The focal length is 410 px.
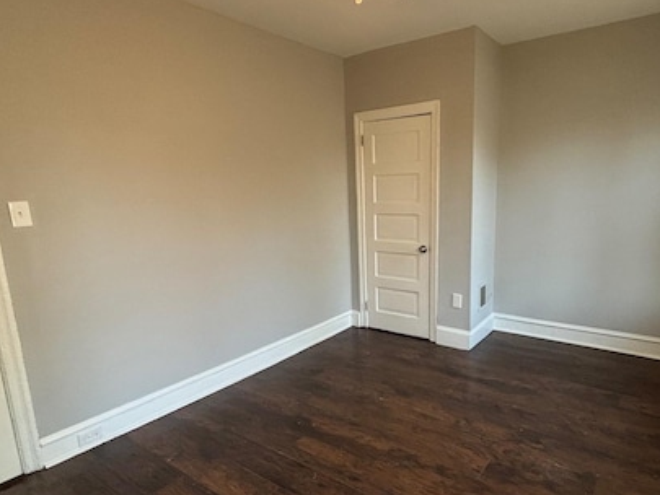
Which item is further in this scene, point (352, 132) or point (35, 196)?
point (352, 132)

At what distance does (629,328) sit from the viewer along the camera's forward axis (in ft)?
9.92

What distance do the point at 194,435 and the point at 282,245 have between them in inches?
61.4

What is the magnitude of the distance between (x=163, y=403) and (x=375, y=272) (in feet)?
6.91

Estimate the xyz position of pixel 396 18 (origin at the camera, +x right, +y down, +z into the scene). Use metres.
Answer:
(0.49, -1.59, 2.95)

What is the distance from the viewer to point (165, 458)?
7.40 feet

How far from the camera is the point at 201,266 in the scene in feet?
9.53

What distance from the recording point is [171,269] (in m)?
2.75

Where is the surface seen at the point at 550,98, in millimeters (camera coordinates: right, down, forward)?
(1834, -1219, 3282)

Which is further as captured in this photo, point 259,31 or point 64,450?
point 259,31

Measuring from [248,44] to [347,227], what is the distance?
1736mm

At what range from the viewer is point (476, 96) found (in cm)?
314

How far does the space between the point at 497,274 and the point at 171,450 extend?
2971mm

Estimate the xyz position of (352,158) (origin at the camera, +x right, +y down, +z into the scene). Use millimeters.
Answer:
(246, -815, 3909)

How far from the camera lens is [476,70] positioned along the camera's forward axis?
3.10m

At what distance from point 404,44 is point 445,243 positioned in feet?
5.44

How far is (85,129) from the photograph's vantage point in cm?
237

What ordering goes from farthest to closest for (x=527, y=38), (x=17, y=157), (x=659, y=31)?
(x=527, y=38), (x=659, y=31), (x=17, y=157)

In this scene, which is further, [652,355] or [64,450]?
[652,355]

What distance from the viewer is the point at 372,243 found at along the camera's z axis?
12.9 ft

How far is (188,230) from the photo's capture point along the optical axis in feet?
9.25

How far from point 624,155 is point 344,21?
232 centimetres

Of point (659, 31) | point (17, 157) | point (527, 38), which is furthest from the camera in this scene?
point (527, 38)
